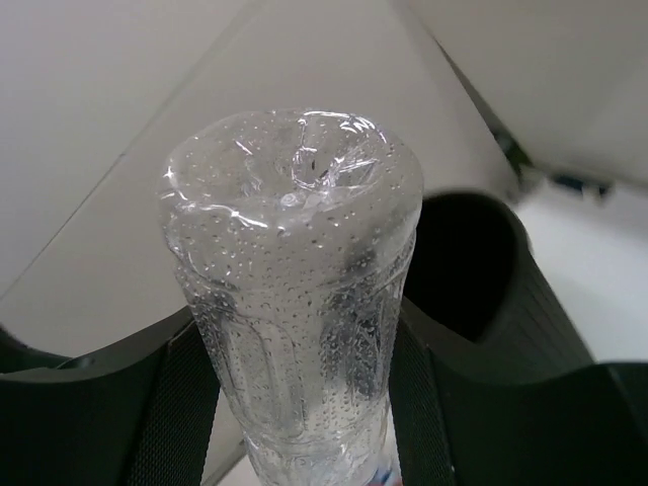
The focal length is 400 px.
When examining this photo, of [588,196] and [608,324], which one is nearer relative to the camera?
[608,324]

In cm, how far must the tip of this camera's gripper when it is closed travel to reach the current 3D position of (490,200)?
29.8

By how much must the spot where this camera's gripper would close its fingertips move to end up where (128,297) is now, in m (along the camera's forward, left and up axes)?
(0.490, 0.312, -0.061)

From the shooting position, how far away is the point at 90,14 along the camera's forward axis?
18.47 inches

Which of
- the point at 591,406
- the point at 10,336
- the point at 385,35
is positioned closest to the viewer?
the point at 591,406

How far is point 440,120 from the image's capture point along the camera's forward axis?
2.253 ft

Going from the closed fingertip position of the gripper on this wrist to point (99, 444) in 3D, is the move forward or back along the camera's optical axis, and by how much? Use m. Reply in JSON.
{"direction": "back", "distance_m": 0.105}

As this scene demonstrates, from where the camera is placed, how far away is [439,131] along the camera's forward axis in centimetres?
69.4

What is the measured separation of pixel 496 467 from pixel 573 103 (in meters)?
0.60

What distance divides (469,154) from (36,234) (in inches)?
28.23

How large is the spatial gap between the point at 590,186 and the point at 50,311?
2.879 feet

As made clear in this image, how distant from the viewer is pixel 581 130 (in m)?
0.54

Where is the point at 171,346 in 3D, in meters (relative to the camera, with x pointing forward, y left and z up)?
(0.088, 0.034, -0.022)

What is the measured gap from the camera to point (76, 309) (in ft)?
2.03

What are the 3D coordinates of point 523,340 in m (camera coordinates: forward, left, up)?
(0.321, -0.163, -0.075)

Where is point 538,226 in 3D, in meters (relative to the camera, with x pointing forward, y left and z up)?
(0.664, -0.361, 0.039)

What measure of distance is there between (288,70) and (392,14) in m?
0.18

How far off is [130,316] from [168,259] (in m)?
0.12

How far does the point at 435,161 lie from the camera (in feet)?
2.36

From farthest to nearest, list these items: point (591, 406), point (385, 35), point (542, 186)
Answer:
point (542, 186) → point (385, 35) → point (591, 406)

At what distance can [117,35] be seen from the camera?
486 mm

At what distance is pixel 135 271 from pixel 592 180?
74.9cm

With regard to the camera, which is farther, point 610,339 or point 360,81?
point 360,81

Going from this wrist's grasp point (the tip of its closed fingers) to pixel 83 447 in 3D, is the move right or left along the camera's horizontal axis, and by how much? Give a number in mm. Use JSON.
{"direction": "left", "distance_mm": 19}

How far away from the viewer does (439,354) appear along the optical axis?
0.08 m

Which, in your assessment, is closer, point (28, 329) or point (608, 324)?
point (608, 324)

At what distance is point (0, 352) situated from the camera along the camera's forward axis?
372mm
